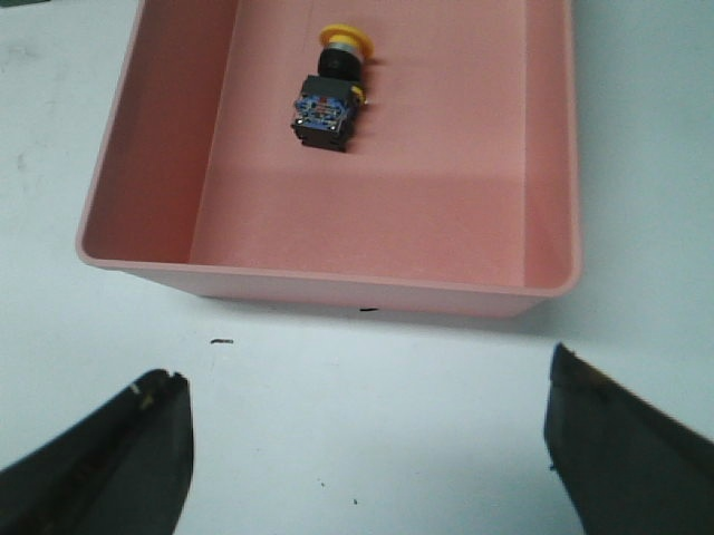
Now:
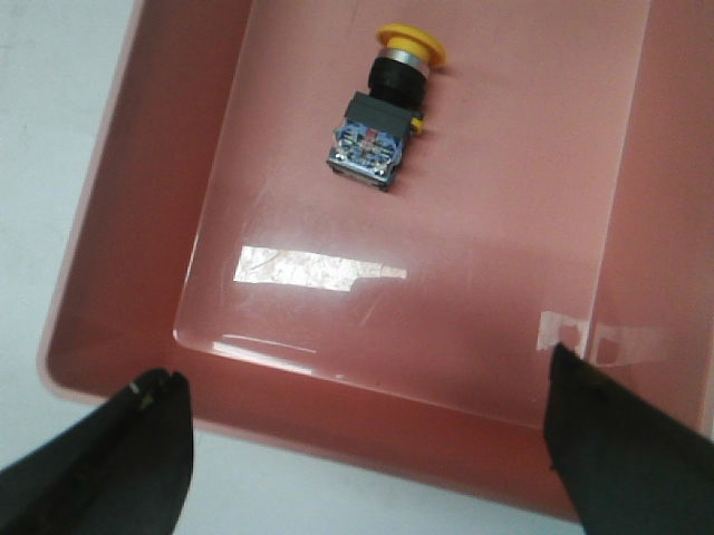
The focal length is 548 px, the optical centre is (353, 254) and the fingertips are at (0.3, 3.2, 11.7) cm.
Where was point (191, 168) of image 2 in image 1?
[191, 149]
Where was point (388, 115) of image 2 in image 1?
[334, 86]
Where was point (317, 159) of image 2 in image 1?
[288, 137]
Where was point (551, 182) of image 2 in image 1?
[474, 127]
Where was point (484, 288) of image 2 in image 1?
[433, 209]
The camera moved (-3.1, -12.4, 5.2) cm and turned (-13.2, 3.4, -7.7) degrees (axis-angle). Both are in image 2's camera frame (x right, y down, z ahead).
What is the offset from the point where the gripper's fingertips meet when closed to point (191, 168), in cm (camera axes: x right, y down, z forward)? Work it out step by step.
Same point in image 1: (191, 149)
Lens distortion: small
With the camera's turn undone = (191, 149) rotated by (13.2, -3.4, 7.7) degrees = (166, -20)
Disparity in y = -20 − 168 = -188 px
Pixels from centre = -20 − 254 = -274 px
Depth = (focal length × move down − pixels from centre × move ahead) / disparity = (548 × (-12.4) − (-274) × 5.2) / (-188) = (-6795.2 − (-1424.8)) / (-188) = -5370.4 / (-188) = 28.6 cm
Right of the camera = (x − centre x) × depth / focal length = (191 − 353) × 28.6 / 548 = -8.5 cm
Down from the camera = (y − centre y) × depth / focal length = (168 − 254) × 28.6 / 548 = -4.5 cm
Offset = (right, down, depth) − fingertips = (-8.5, -4.5, 28.6) − (0.3, 3.2, 11.7) = (-8.8, -7.7, 16.9) cm
If I closed now, would that point be between the fingertips? no
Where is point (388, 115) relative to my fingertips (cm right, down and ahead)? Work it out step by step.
Same point in image 1: (334, 86)
Lens distortion: small
With the camera's turn undone = (334, 86) rotated by (13.2, -3.4, 7.7) degrees = (332, -69)
Disparity in y = -69 − 115 = -184 px
Pixels from centre = -69 − 254 = -323 px
Depth = (focal length × move down − pixels from centre × move ahead) / disparity = (548 × (-12.4) − (-323) × 5.2) / (-184) = (-6795.2 − (-1679.6)) / (-184) = -5115.6 / (-184) = 27.8 cm
Right of the camera = (x − centre x) × depth / focal length = (388 − 353) × 27.8 / 548 = 1.8 cm
Down from the camera = (y − centre y) × depth / focal length = (115 − 254) × 27.8 / 548 = -7.1 cm
Offset = (right, down, depth) − fingertips = (1.8, -7.1, 27.8) − (0.3, 3.2, 11.7) = (1.5, -10.3, 16.1) cm
If I closed now, would that point be between the fingertips? no
